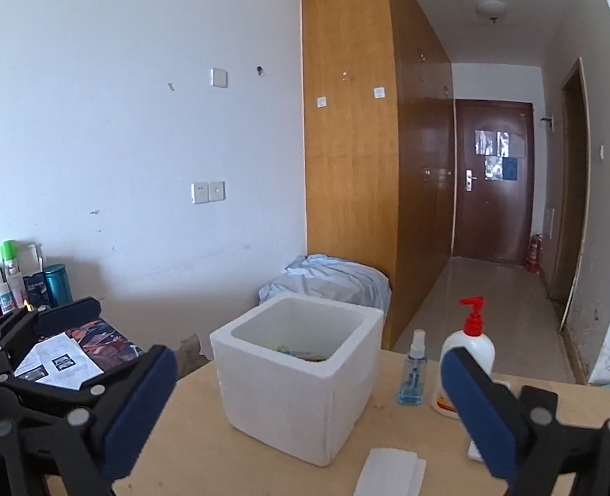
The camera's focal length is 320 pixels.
**which is deeper pixel 283,440 or pixel 231,115
A. pixel 283,440
B. pixel 231,115**
B

**Along the viewing direction, how far away is pixel 444,399?
A. 78 cm
B. 11 cm
C. 41 cm
D. 21 cm**
C

**Taking depth into account, what's the distance between pixel 185,289 and pixel 283,440?
A. 26 cm
B. 52 cm
C. 105 cm**
C

**Give the 3D distance separating pixel 549,324 and pixel 462,103.
A. 165 cm
B. 481 cm
C. 282 cm
D. 97 cm**
C

**distance from camera to pixel 530,230?
A. 326 cm
B. 1084 cm
C. 726 cm
D. 486 cm**
A

**depth from camera for pixel 549,324
A. 197 cm
B. 73 cm
C. 120 cm
D. 44 cm**
A

